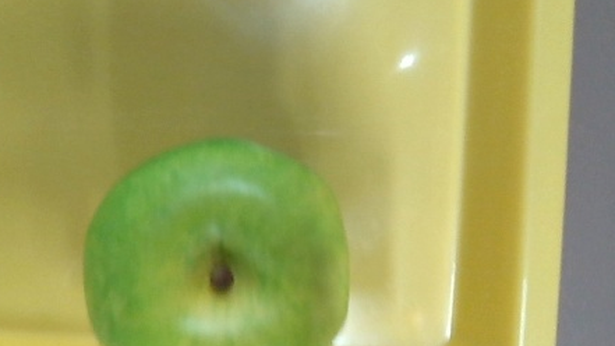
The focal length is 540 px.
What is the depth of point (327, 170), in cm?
20.7
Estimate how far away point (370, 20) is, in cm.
20.7
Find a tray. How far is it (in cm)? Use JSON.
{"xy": [36, 14], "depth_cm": 20.8}
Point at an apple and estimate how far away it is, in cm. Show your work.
Position in the image: (216, 251)
Edge pixels: (84, 269), (347, 269)
Apparent span = 347 - 84 = 263 px
Real span ≈ 7.1 cm
Distance = focal length · real span / apparent span = 540 · 7.1 / 263 = 14.6 cm
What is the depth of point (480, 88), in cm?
20.3
